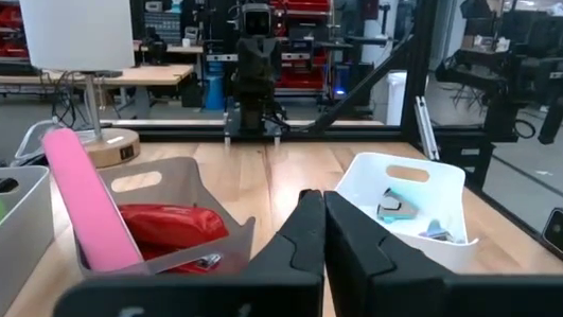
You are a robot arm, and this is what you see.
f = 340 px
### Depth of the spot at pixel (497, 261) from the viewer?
I'd estimate 38.5 centimetres.

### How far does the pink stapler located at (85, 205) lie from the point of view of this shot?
Approximately 28.1 centimetres.

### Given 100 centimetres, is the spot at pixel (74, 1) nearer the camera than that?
yes

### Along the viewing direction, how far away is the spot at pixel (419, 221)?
The camera is 45.8 centimetres from the spot at pixel (419, 221).

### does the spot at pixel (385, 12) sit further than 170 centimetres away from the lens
yes

